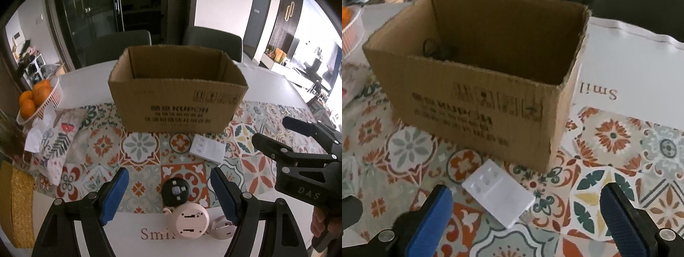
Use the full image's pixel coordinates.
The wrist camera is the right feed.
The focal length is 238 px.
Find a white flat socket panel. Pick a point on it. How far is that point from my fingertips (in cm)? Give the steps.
Where the fingertips would meet: at (527, 189), depth: about 12.9 cm
White flat socket panel: at (499, 198), depth: about 25.6 cm
Ahead = object depth - fingertip depth = 25.6 - 12.9 = 12.7 cm
Right of the fingertips: about -3.1 cm
Down from the fingertips: about 4.7 cm
Distance = sqrt(ahead^2 + right^2 + down^2) = sqrt(12.7^2 + (-3.1)^2 + 4.7^2) = 13.9 cm
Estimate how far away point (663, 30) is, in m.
0.601
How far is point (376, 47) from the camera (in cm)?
23.5
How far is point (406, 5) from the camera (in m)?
0.608
